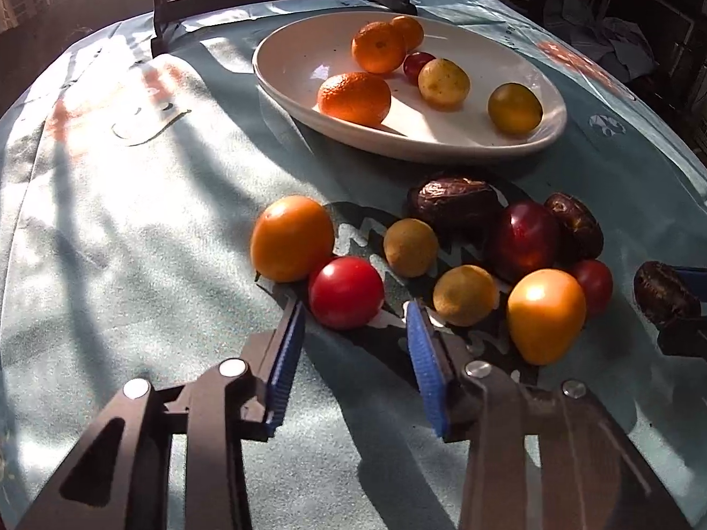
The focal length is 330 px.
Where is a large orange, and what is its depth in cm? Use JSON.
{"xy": [293, 234], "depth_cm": 13.5}
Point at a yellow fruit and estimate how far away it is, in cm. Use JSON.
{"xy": [409, 241], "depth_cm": 14.4}
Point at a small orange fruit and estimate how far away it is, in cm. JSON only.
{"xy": [358, 98], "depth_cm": 18.0}
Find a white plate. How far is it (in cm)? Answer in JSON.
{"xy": [304, 52], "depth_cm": 27.7}
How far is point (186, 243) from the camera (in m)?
0.154
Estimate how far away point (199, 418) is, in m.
0.058
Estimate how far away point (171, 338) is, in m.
0.124
